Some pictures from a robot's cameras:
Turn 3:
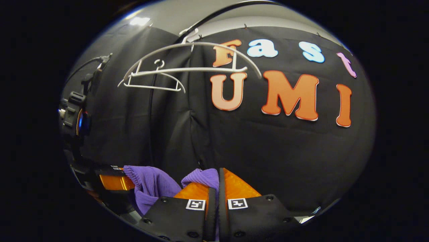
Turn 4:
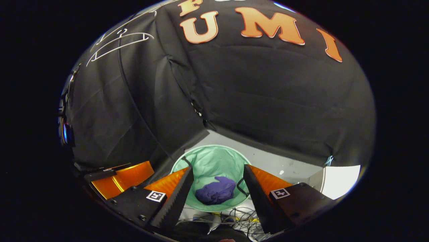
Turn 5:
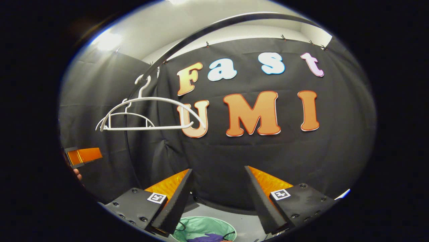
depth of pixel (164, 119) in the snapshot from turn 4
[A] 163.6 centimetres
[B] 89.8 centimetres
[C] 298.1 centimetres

B

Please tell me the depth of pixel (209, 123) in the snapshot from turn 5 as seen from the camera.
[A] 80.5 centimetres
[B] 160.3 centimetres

A

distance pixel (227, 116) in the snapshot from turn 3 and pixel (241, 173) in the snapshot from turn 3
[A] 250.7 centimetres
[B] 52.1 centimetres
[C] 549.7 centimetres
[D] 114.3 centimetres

B

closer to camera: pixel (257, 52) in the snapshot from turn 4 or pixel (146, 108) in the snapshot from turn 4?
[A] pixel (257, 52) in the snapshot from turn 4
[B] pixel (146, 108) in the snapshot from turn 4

A

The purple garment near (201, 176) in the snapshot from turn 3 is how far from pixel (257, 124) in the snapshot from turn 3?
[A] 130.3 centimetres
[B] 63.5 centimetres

B

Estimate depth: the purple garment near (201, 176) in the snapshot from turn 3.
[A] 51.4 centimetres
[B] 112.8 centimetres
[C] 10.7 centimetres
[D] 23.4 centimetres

C

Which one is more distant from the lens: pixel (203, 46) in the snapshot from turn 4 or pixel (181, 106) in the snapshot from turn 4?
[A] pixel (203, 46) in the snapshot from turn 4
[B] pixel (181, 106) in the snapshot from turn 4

B

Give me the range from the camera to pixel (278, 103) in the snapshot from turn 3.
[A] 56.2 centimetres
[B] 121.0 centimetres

A

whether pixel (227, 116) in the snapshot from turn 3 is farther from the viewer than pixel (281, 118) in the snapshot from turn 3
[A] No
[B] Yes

B

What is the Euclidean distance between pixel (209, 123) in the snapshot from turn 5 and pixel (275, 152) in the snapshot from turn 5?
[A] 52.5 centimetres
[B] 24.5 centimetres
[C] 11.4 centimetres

A

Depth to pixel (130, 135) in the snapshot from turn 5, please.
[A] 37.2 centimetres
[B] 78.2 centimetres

B

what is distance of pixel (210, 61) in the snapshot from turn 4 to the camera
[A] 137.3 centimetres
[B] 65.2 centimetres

B

